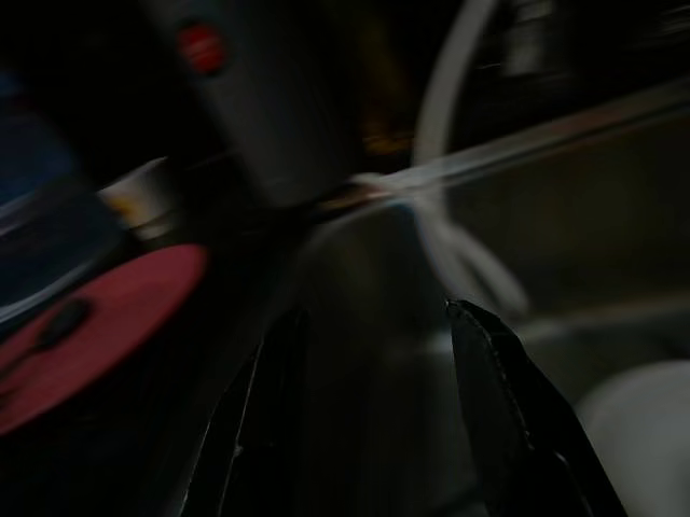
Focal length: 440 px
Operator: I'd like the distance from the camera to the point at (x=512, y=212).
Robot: The point at (x=512, y=212) sits about 0.397 m away.
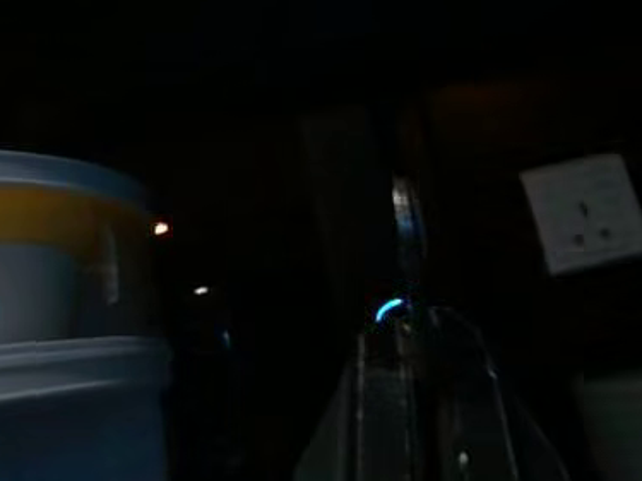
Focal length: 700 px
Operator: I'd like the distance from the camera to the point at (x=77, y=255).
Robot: The point at (x=77, y=255) sits about 0.378 m away.
